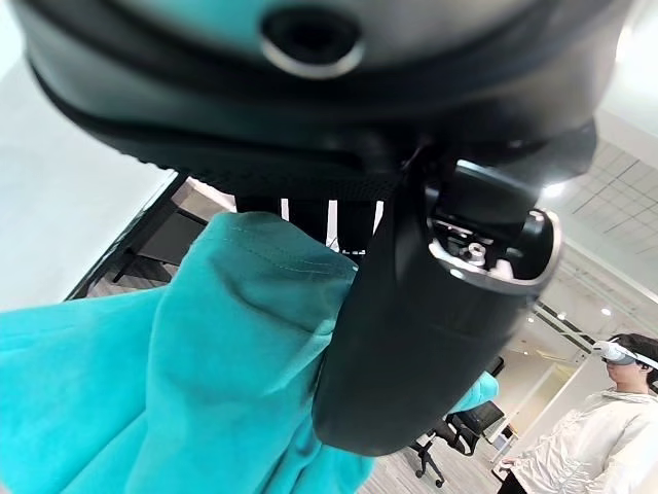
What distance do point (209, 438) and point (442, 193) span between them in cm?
9.5

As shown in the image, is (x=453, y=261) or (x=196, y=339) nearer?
(x=453, y=261)

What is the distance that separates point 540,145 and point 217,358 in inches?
3.96

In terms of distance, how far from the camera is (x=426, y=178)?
0.222 ft

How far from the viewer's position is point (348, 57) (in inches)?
1.95

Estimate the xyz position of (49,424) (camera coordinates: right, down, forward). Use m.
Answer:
(-0.094, 0.053, 0.097)

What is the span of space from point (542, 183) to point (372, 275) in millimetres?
41

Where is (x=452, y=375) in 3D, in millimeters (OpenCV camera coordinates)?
(26, 28, 76)

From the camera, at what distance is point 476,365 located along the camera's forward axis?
7.5 cm

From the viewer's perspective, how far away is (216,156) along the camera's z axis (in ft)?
0.199

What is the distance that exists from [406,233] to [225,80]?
43 millimetres

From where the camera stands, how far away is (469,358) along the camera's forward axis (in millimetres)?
72

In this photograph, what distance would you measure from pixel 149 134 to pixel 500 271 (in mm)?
74

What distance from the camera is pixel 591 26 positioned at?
0.150 ft

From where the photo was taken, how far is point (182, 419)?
3.64 inches

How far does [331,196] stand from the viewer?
0.090m

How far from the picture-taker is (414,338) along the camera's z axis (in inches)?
2.81

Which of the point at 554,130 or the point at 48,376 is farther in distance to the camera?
the point at 48,376

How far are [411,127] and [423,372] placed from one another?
56 mm

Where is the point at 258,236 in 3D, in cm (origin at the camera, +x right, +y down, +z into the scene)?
(-2.8, -0.7, 10.0)

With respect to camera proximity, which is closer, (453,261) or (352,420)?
(453,261)
